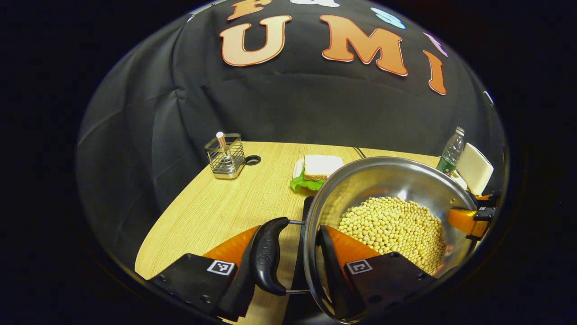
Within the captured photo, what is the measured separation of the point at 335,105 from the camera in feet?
1.638

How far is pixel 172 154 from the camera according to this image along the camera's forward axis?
19.68 inches

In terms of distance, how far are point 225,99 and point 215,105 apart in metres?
0.062

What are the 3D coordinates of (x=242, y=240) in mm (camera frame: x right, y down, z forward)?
(-36, 69, 94)

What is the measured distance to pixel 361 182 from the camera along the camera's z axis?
16.9 centimetres

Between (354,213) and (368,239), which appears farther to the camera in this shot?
(354,213)

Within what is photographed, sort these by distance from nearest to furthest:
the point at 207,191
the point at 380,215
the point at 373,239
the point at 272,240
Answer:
the point at 272,240, the point at 373,239, the point at 380,215, the point at 207,191

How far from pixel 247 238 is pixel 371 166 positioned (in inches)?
6.54

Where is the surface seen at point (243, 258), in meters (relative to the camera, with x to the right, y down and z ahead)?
(-0.028, 0.069, 0.070)

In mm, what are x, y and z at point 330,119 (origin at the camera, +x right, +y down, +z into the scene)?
(171, -197, 540)

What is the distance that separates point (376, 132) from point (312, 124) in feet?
0.946

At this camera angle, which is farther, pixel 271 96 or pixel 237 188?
pixel 271 96

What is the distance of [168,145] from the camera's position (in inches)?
18.60

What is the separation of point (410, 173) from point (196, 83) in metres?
0.795

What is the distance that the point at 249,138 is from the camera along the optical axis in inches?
25.93

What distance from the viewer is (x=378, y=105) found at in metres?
0.451

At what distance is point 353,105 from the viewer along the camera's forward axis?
481 mm

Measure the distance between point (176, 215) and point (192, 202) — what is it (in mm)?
62

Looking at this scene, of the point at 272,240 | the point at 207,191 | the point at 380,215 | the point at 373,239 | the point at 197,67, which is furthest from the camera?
the point at 197,67

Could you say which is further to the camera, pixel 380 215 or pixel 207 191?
pixel 207 191

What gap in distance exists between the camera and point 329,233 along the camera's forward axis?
10.6 cm

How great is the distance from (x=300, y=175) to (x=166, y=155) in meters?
0.586

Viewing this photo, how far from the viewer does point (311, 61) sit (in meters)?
0.400
